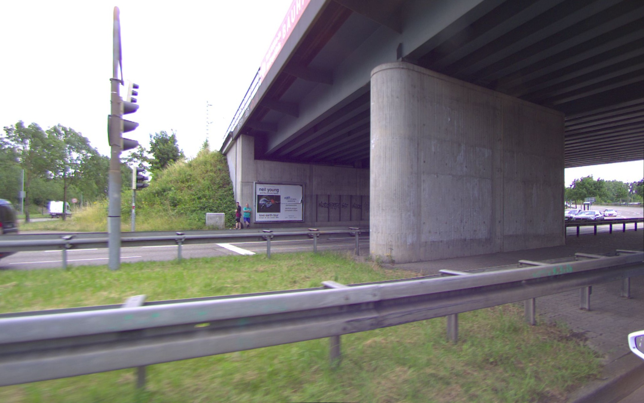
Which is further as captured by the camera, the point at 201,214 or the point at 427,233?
the point at 201,214

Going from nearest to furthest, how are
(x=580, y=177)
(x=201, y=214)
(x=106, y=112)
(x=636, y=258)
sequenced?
(x=636, y=258) → (x=106, y=112) → (x=201, y=214) → (x=580, y=177)

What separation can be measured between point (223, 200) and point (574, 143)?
23.2 m

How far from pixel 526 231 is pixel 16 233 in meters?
14.0

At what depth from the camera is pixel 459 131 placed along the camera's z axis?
916 cm

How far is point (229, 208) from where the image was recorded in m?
23.5

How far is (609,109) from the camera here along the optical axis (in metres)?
13.2

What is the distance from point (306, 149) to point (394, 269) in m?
18.4

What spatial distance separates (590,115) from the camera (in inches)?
544

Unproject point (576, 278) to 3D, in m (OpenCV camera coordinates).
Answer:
(2.80, 0.80, 3.68)

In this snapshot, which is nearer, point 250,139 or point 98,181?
point 250,139

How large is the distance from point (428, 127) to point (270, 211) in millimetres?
16248

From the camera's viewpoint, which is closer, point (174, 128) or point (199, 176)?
point (199, 176)

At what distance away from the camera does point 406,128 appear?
8.08 metres

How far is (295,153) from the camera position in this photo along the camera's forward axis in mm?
23945

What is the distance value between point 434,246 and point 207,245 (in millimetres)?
8524

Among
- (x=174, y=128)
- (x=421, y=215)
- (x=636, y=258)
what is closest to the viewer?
(x=636, y=258)

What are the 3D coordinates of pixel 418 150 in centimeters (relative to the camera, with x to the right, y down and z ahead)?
(235, -128, 829)

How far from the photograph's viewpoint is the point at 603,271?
4.03m

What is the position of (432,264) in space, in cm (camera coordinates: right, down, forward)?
(248, 133, 755)

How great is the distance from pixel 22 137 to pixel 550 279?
113ft

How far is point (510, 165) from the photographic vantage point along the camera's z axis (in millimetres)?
10441

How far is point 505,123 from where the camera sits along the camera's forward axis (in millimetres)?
10321
